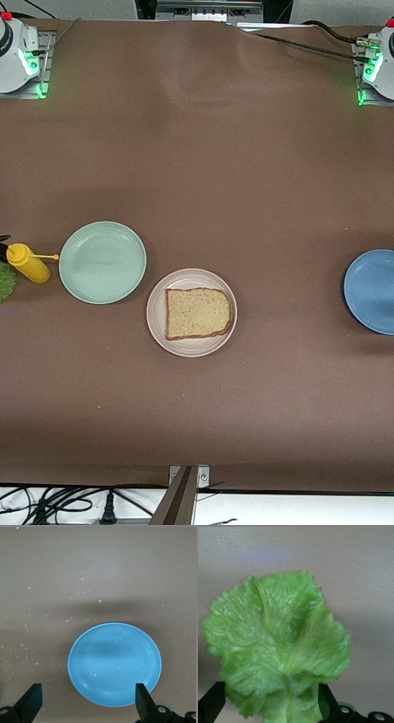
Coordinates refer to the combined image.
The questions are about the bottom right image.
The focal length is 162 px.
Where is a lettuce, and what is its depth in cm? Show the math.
Location: (278, 652)
Endpoints: (225, 686), (334, 619)
Size in the image = sqrt((334 - 225)^2 + (686 - 619)^2) = 128 px
Physical size: about 10.0 cm
Depth = focal length * physical size / size in the image = 162 * 10.0 / 128 = 12.7 cm
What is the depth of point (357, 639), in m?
0.139
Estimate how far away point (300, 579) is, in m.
0.124
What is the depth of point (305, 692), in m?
0.134
